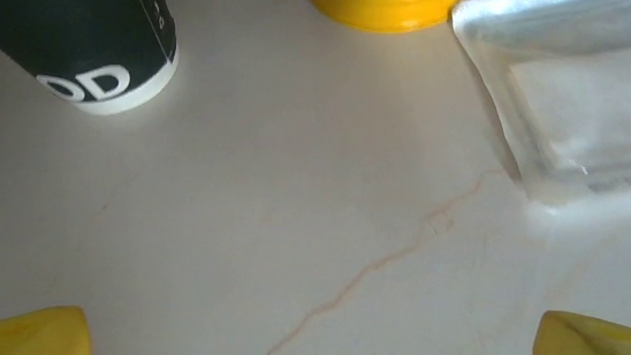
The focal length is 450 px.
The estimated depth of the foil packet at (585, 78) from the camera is 18.1 cm.
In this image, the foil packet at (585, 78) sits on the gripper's right.
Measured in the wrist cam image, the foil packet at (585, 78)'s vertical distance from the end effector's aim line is 2.4 cm up.
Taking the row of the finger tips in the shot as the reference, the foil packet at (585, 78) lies above it.
